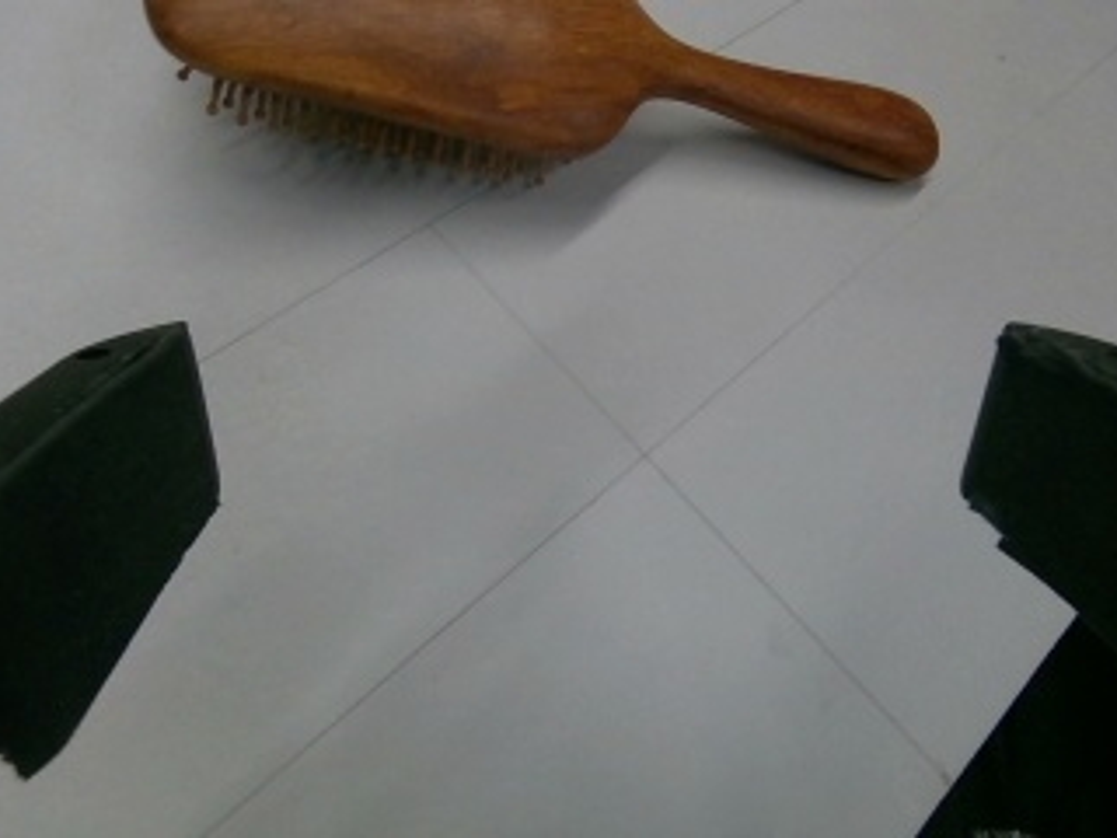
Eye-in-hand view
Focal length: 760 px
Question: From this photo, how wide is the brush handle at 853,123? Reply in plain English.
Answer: roughly 0.021 m

